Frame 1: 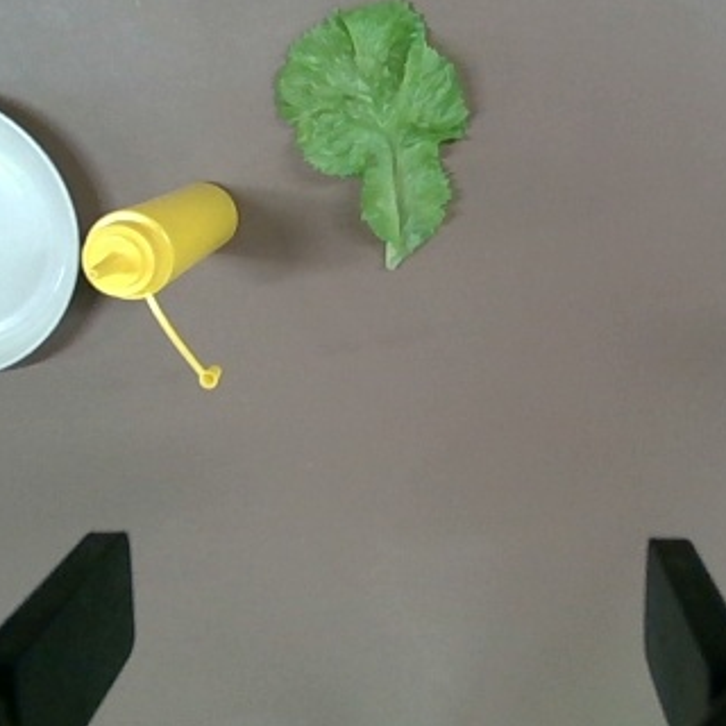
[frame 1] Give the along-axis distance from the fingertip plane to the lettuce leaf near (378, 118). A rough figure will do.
42 centimeters.
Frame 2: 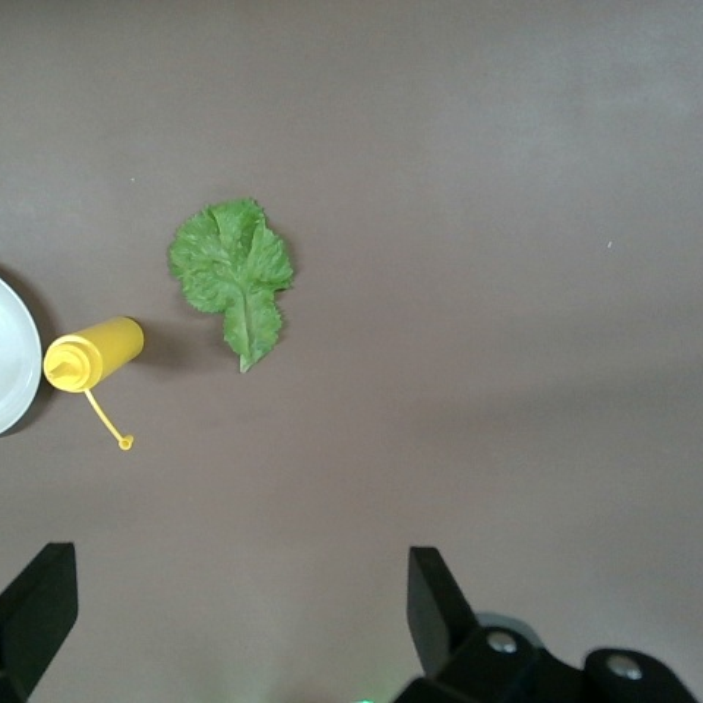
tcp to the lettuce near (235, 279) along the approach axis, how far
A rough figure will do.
42 centimeters.
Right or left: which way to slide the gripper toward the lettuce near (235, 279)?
Left.
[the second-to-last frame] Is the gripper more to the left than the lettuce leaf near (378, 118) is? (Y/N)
N.
